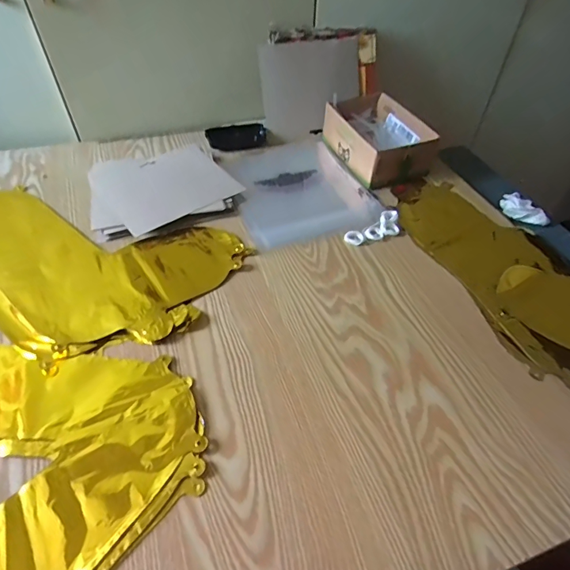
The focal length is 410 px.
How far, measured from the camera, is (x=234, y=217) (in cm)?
63.9

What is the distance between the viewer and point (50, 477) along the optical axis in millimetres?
370

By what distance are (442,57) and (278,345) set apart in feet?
3.06

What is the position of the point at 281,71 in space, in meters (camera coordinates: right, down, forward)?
(-0.006, -0.391, 0.750)

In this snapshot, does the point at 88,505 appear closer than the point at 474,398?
Yes

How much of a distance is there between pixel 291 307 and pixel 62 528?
317 mm

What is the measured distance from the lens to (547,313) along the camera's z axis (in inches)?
20.87

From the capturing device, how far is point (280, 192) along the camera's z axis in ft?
2.22

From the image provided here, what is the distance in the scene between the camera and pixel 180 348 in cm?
47.4

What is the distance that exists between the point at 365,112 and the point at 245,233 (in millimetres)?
379

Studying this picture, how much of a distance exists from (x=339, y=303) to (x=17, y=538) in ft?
1.29

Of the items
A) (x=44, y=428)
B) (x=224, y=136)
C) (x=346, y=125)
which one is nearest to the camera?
(x=44, y=428)

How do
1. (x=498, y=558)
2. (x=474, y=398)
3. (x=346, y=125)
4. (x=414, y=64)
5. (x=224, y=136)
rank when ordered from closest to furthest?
(x=498, y=558) < (x=474, y=398) < (x=346, y=125) < (x=224, y=136) < (x=414, y=64)

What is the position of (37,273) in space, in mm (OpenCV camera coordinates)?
(-329, -16, 543)

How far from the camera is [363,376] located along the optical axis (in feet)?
1.50

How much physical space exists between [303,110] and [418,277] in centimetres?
42.7

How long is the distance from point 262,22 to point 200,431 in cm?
70.4

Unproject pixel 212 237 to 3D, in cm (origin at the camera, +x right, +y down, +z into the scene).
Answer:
(-10.5, -6.9, 59.6)

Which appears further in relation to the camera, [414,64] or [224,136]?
[414,64]

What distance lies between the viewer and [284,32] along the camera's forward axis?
29.28 inches

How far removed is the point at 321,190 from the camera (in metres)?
0.68

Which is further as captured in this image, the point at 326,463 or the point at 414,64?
the point at 414,64

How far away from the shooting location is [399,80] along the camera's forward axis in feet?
3.87
